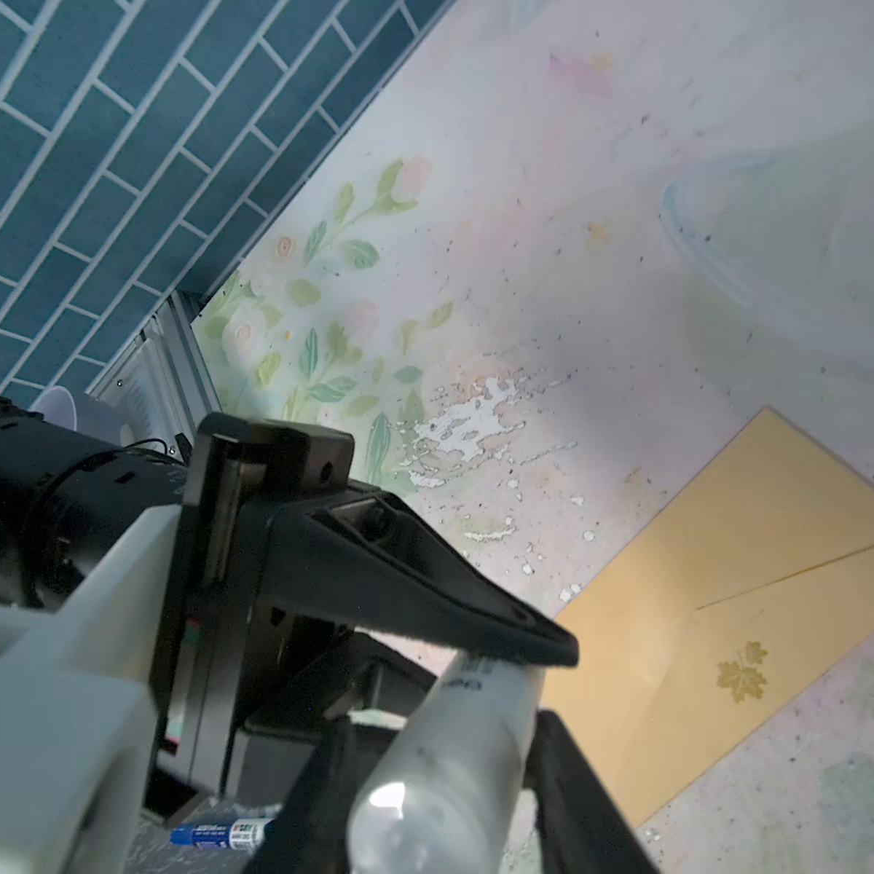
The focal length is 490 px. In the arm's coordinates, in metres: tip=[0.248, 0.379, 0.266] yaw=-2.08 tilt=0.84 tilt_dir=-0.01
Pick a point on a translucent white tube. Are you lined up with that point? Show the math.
Translucent white tube: pixel (454, 773)
Spot straight below the gripper: (617, 634)
Offset right in the picture: about 0.009 m (measured parallel to the ground, though from here the point appears left of the landing spot)
Offset up in the picture: about -0.002 m
Picture right, in the arm's axes = (cos(yaw), sin(yaw)) = (cos(-2.08), sin(-2.08)) = (-0.487, -0.873)
Picture up, in the arm's axes = (-sin(yaw), cos(yaw)) = (0.873, -0.487)
Move = offset right * picture right + offset up * picture up = 0.009 * (-0.487, -0.873) + (-0.002) * (0.873, -0.487) = (-0.006, -0.007) m
Target = tip + move = (0.248, 0.379) + (-0.006, -0.007) = (0.242, 0.372) m
Length of the move = sqrt((-0.006)^2 + (-0.007)^2) = 0.009 m
Lined up (within 0.02 m)? 0.009 < 0.02, so yes
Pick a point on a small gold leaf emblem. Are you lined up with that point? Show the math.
Small gold leaf emblem: pixel (741, 674)
Spot straight below the gripper: (617, 634)
Offset right in the picture: about 0.065 m
Offset up in the picture: about -0.019 m
Picture right, in the arm's axes = (cos(yaw), sin(yaw)) = (cos(-2.08), sin(-2.08)) = (-0.487, -0.873)
Picture up, in the arm's axes = (-sin(yaw), cos(yaw)) = (0.873, -0.487)
Move = offset right * picture right + offset up * picture up = 0.065 * (-0.487, -0.873) + (-0.019) * (0.873, -0.487) = (-0.048, -0.047) m
Target = tip + move = (0.248, 0.379) + (-0.048, -0.047) = (0.200, 0.332) m
Length of the move = sqrt((-0.048)^2 + (-0.047)^2) = 0.067 m
Lined up (within 0.02 m)? 0.067 >= 0.02, so no
